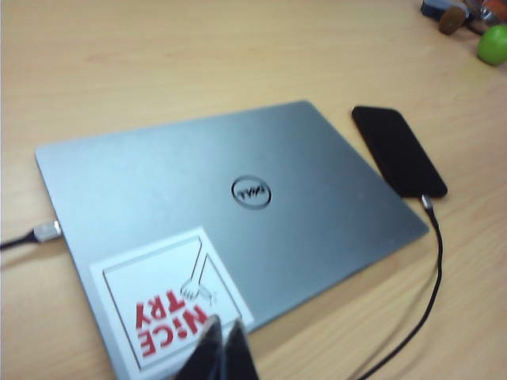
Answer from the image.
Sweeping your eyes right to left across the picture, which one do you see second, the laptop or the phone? the laptop
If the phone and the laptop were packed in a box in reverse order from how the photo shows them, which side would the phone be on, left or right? left
